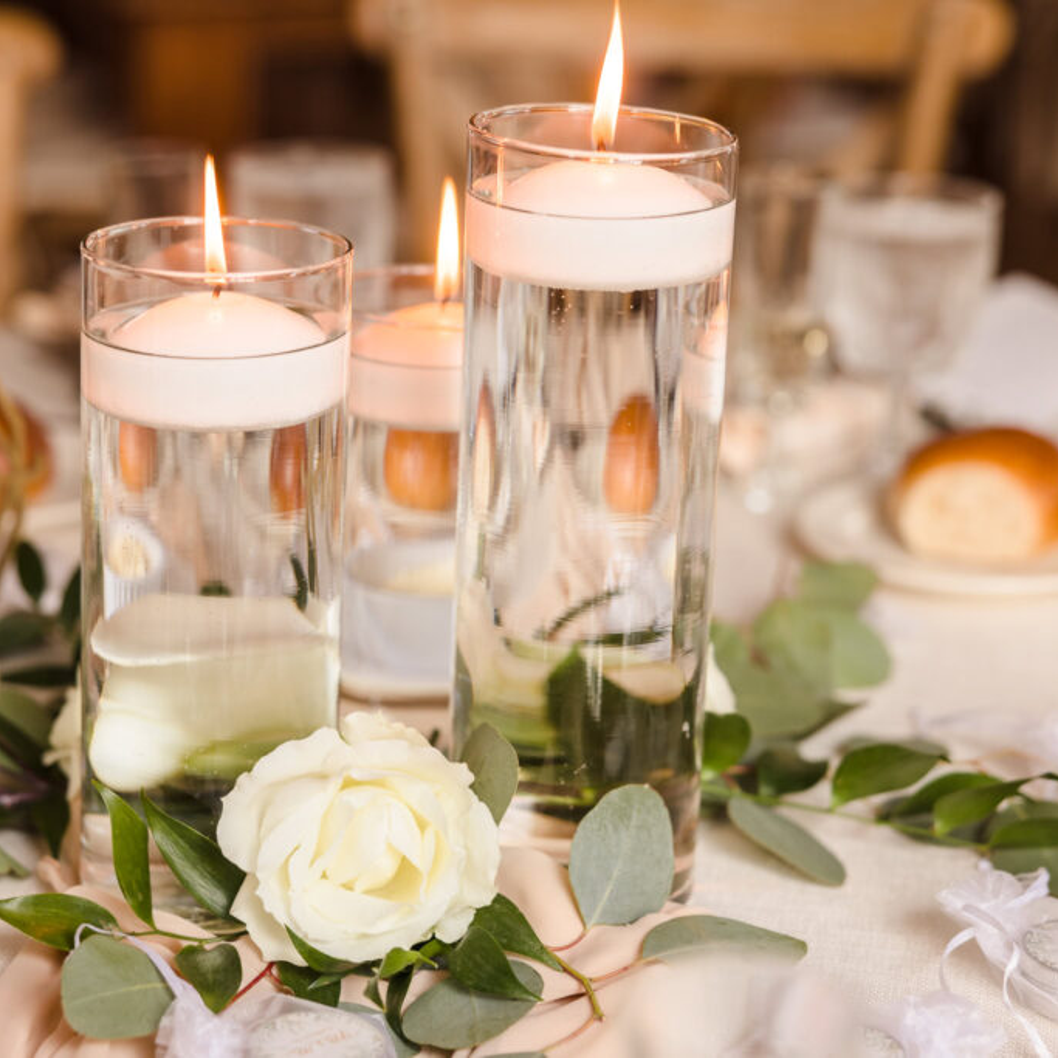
1. Length of the wine glass near (773,312)? I need it in inches.
6.9
2. From where this photo was taken, how far away is the white ceramic plate near (897,567)? I need it in inches.
46.0
3. What depth does the camera see the bread roll near (987,498) at? I need it in inches.
46.7
